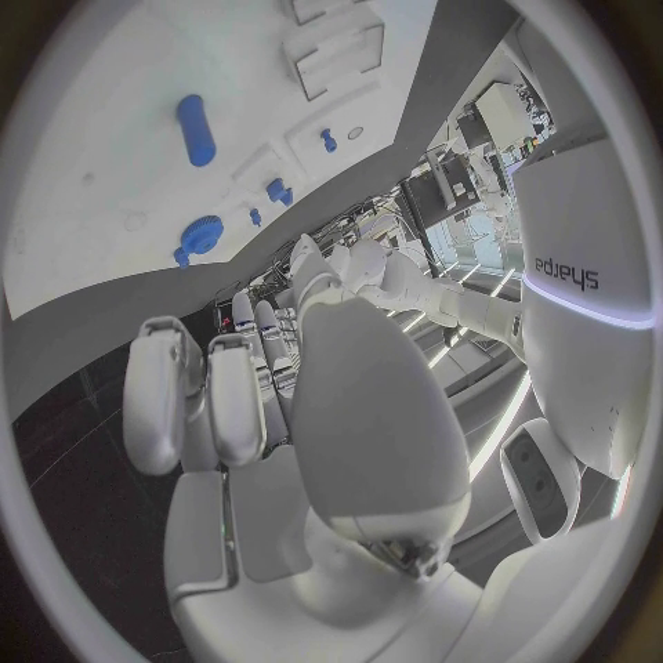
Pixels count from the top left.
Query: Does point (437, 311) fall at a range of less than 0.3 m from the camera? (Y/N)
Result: N
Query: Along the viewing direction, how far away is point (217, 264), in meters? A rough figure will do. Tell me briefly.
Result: The depth of point (217, 264) is 0.36 m.
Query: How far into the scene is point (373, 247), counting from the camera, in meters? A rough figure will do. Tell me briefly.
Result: The camera sees point (373, 247) at a depth of 0.34 m.
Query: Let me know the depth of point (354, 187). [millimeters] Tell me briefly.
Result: The estimated depth of point (354, 187) from the camera is 409 mm.
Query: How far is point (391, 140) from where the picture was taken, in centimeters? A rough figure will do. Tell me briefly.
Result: Along the camera's viewing axis, point (391, 140) is 25 cm out.
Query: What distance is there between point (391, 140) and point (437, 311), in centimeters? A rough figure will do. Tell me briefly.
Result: Point (437, 311) lies at a distance from point (391, 140) of about 38 cm.
